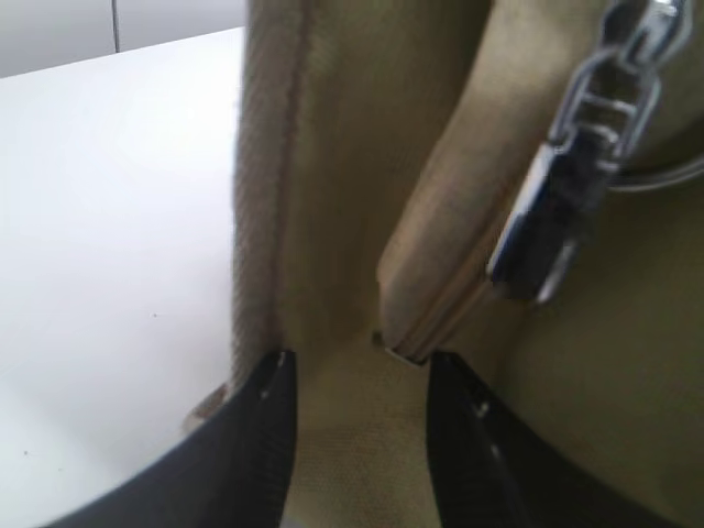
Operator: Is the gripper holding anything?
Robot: Nothing clearly; its fingers look open
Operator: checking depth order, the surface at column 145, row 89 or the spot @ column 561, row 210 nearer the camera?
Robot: spot @ column 561, row 210
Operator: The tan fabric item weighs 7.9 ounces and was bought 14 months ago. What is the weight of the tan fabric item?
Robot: 7.9 ounces
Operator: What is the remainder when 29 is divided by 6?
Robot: The remainder is 5.
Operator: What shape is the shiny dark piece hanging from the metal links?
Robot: Roughly a rectangular bar
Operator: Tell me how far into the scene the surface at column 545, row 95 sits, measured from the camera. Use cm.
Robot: 7.8
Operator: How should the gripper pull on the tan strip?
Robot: Grip its end and pull gently
